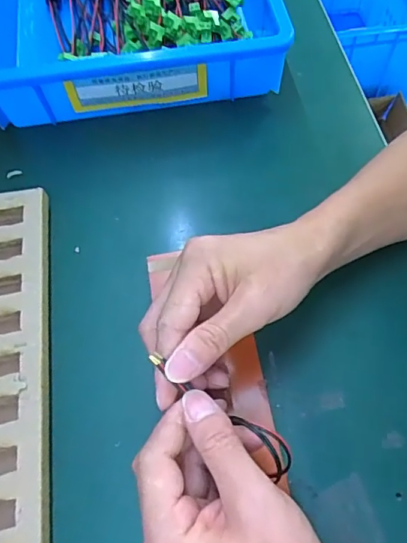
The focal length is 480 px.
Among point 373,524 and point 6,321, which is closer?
point 373,524

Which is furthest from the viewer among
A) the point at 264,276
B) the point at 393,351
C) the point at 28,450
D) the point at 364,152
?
the point at 364,152

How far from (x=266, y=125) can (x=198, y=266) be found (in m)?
0.24

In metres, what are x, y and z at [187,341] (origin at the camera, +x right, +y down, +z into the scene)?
(-0.008, 0.040, 0.283)

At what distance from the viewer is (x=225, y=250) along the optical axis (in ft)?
0.95

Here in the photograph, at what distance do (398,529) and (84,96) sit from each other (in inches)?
17.12

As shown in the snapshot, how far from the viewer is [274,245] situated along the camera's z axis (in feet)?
0.99

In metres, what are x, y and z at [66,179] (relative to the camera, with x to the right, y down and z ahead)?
(-0.128, -0.088, 0.460)

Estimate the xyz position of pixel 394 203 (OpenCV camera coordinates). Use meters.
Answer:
(0.142, -0.051, 0.343)

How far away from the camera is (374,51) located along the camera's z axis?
943mm

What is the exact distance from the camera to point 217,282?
0.29 m

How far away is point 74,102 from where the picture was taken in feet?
1.49

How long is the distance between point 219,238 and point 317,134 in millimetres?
221

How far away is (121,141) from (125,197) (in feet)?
0.19

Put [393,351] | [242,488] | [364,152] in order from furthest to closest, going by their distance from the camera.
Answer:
[364,152] → [393,351] → [242,488]

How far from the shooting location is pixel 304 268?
30.0cm

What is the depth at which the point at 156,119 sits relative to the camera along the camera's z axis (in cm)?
47.3

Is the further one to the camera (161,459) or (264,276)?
(264,276)

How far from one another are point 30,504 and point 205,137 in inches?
13.29

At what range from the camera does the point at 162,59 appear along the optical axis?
1.347 ft

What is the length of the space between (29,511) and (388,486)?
9.21 inches

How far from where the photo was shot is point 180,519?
24.5cm

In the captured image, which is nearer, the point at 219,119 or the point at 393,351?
the point at 393,351
